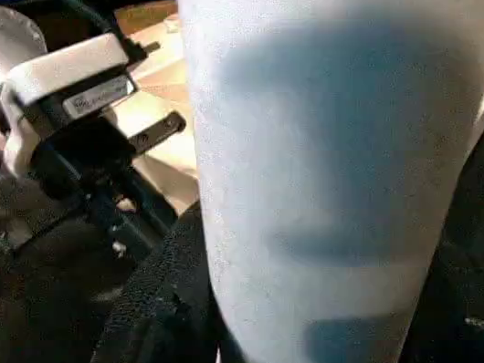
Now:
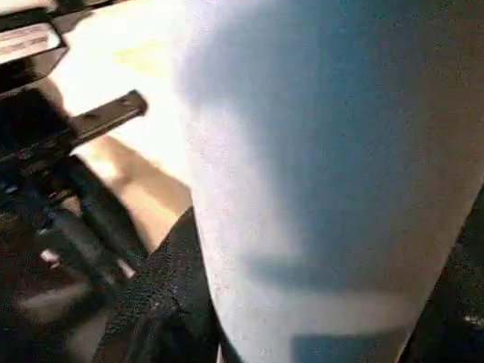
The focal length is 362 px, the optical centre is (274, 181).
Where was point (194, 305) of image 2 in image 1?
on the gripper
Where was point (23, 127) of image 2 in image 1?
[97, 147]
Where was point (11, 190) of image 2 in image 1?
[88, 196]
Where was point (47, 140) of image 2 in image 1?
[115, 156]
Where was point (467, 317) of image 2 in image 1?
on the gripper
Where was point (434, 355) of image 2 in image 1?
on the gripper
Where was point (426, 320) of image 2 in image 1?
on the gripper
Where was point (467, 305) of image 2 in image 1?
on the gripper
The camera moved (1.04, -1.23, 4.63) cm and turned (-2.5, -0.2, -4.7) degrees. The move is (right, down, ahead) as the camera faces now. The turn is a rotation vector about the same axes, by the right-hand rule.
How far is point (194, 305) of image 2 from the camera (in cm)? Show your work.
Match in image 1: it moves with the camera, so can't triangulate
Depth ≈ 7.2 cm
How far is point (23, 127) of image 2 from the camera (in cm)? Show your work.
Match in image 1: (97, 147)
Lens distortion: small
Corrected for the turn = (97, 147) rotated by (2.5, 0.2, 4.7) degrees = (102, 117)
Parallax in x = 102 − 23 = 79 px
Pixels from centre = 102 − 274 = -172 px
Depth = (focal length × move right − pixels from centre × move ahead) / parallax = (362 × 1.04 − (-172) × 4.63) / 79 = (376.48 − (-796.36)) / 79 = 1172.84 / 79 = 14.8 cm
